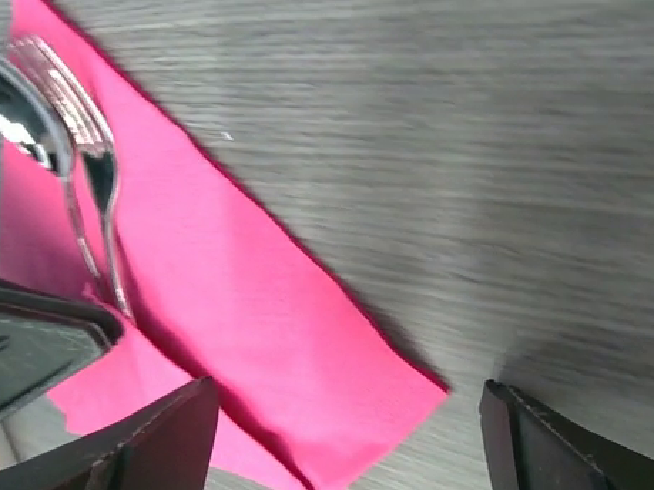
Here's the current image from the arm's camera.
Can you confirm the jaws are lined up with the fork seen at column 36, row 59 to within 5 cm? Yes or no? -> no
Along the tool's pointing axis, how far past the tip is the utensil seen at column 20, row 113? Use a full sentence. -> For the fingertips to be even with the utensil seen at column 20, row 113, the arm must advance 10.6 cm.
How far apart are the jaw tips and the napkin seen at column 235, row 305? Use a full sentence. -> From the end effector fingertips to the napkin seen at column 235, row 305 it is 6.7 cm.
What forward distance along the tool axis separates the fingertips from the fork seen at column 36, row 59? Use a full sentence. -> Moving straight along its axis, the tool tip reaches the level of the fork seen at column 36, row 59 after 11.2 cm.
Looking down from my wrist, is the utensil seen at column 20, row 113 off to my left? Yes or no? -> yes
